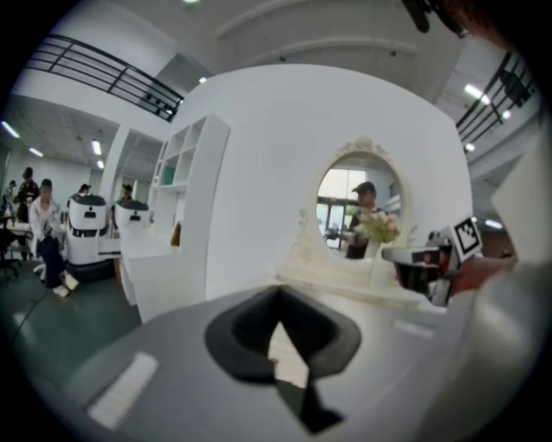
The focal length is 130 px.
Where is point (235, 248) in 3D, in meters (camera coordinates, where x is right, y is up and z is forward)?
(-0.291, -0.190, 0.891)

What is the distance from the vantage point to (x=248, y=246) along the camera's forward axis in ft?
2.777

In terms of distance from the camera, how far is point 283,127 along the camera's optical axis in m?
0.799

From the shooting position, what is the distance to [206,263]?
1021mm

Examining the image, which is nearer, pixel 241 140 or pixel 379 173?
pixel 379 173

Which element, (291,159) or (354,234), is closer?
(354,234)

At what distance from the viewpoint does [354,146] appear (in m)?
0.574

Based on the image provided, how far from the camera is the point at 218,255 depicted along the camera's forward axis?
96.0cm

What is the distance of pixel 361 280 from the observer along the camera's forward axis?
54.3cm

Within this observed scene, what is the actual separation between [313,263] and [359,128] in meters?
0.824

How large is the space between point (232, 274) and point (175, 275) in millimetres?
431

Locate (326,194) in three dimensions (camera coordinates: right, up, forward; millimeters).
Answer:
(263, 143, 658)

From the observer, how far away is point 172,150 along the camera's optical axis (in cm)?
110.1

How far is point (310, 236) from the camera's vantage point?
659 millimetres

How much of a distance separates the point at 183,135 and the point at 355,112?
1587 mm

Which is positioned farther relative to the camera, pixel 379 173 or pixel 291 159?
pixel 291 159

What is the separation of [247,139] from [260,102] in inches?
16.40
